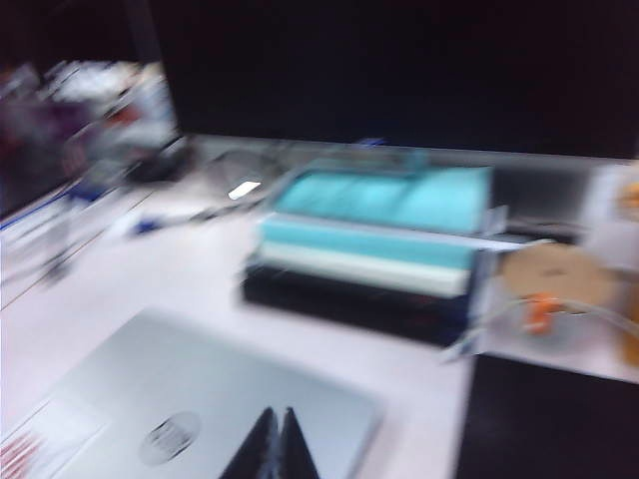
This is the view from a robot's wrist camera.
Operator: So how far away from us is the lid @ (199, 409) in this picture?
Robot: Around 443 millimetres
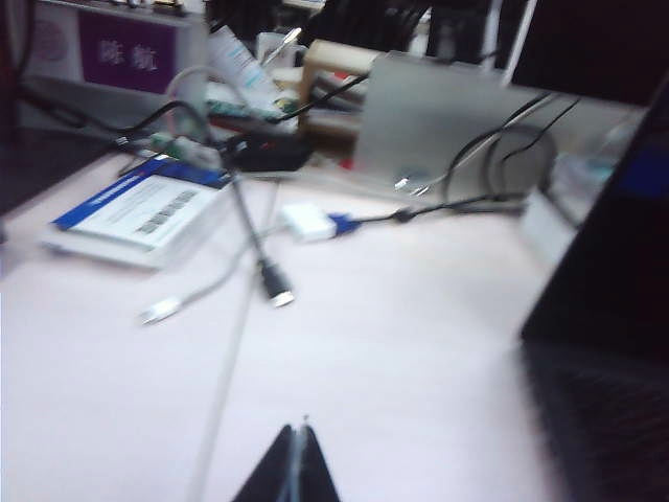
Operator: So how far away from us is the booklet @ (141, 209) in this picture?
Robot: Around 440 millimetres
